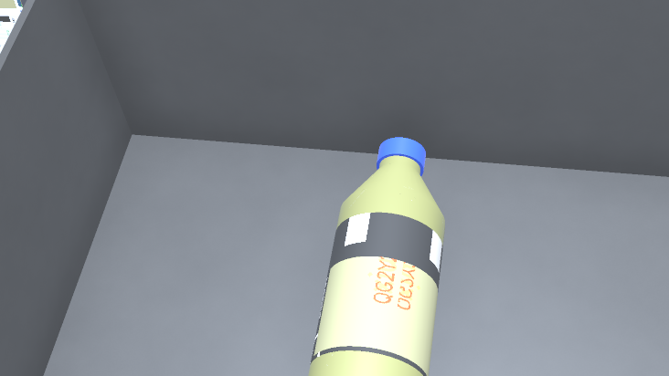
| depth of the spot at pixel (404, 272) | 52 cm |
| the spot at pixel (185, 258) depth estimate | 61 cm |
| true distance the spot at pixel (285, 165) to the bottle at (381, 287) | 16 cm |
